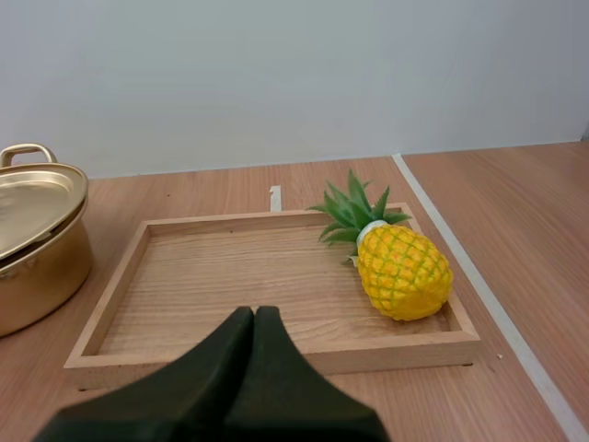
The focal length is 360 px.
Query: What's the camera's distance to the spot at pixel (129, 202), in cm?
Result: 43 cm
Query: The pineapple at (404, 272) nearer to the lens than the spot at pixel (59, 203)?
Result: Yes
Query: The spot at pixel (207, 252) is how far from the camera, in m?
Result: 0.33 m
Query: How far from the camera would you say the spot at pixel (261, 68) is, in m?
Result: 0.41 m
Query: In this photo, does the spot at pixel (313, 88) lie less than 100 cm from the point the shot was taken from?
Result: Yes
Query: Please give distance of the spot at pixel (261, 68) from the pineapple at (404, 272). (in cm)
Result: 30 cm
